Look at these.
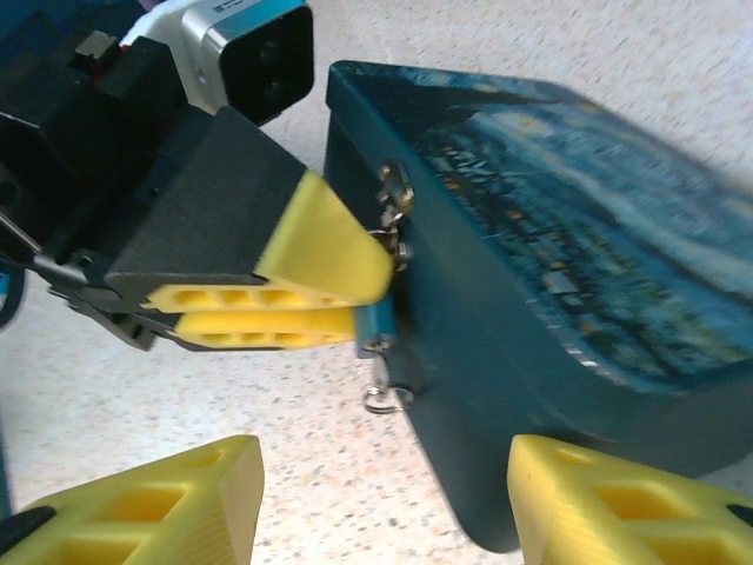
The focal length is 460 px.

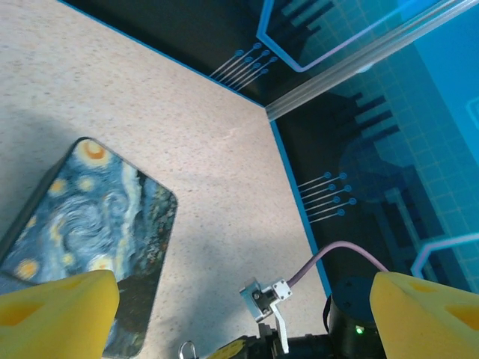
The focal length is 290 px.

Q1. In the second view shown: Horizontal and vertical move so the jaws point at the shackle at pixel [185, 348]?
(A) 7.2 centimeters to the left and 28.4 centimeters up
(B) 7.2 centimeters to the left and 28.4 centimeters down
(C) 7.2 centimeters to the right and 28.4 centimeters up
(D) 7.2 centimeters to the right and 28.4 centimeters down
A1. B

